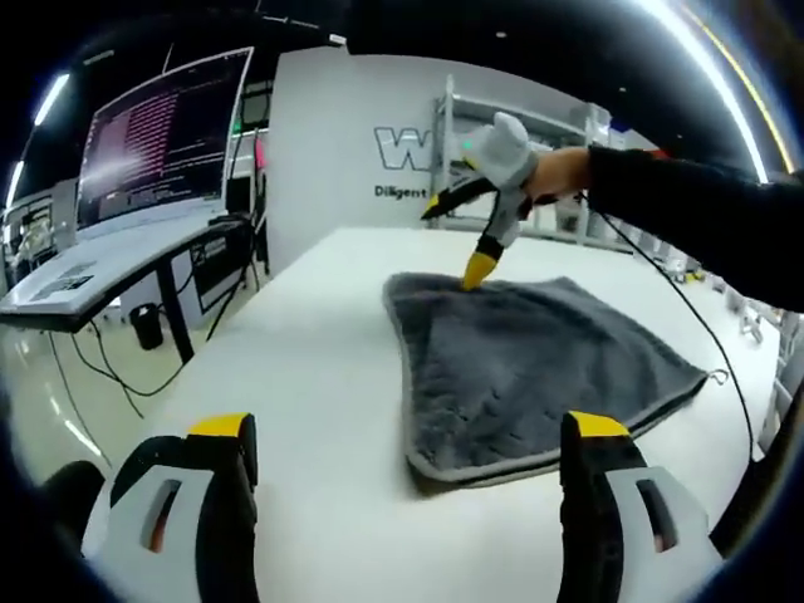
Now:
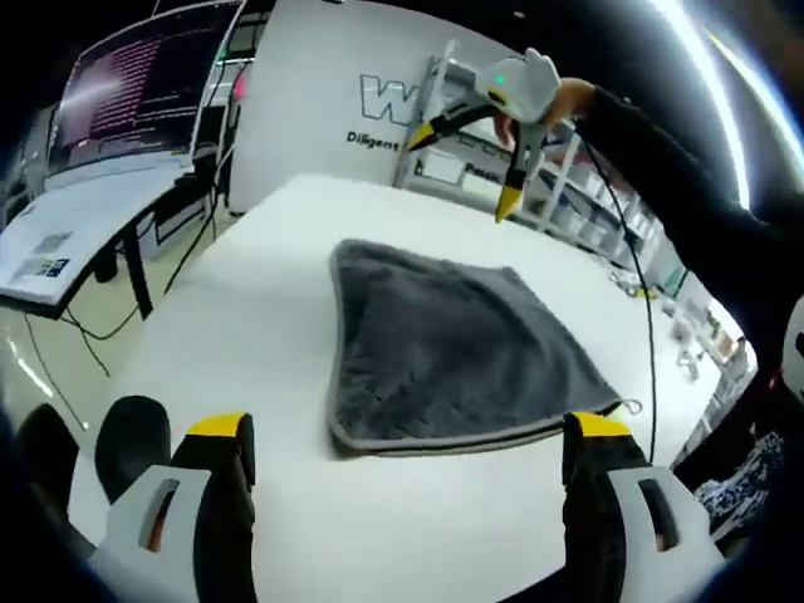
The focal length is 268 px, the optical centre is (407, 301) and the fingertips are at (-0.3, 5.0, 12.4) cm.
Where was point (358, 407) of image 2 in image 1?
[441, 431]
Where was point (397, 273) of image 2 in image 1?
[455, 298]
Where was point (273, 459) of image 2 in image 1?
[345, 503]
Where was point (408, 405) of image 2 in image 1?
[494, 424]
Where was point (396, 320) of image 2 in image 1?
[464, 341]
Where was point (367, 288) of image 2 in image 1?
[428, 316]
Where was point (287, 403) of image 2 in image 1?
[352, 439]
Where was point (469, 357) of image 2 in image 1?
[549, 364]
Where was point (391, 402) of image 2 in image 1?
[476, 423]
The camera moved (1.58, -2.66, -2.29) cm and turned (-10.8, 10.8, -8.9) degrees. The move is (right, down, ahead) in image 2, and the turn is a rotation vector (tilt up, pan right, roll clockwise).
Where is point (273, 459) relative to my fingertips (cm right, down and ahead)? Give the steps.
Same point in image 1: (345, 503)
Lens distortion: significant, but it mostly cancels in the depth
With the camera's turn undone = (345, 503) rotated by (10.8, -10.8, 8.9) degrees = (273, 429)
Shift in y = 429 - 459 = -30 px
Pixels from centre = 429 - 301 = 128 px
Depth = (focal length × move down - pixels from centre × move ahead) / shift = (268 × (-2.66) - 128 × (-2.29)) / (-30) = (-712.88 - (-293.12)) / (-30) = -419.76 / (-30) = 14.0 cm
Right of the camera ≈ -9.0 cm
Down from the camera ≈ 10.6 cm
From the fingertips = (right, down, depth) - fingertips = (-9.0, 10.6, 14.0) - (-0.3, 5.0, 12.4) = (-8.7, 5.6, 1.6) cm
Between the fingers? no
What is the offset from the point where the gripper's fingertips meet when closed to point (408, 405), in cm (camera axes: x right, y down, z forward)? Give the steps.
Same point in image 1: (494, 424)
Lens distortion: too large to triangulate
Depth ≈ 19.8 cm
Right of the camera ≈ 0.1 cm
Down from the camera ≈ 8.1 cm
From the fingertips = (right, down, depth) - fingertips = (0.1, 8.1, 19.8) - (-0.3, 5.0, 12.4) = (0.4, 3.1, 7.4) cm
Between the fingers? no
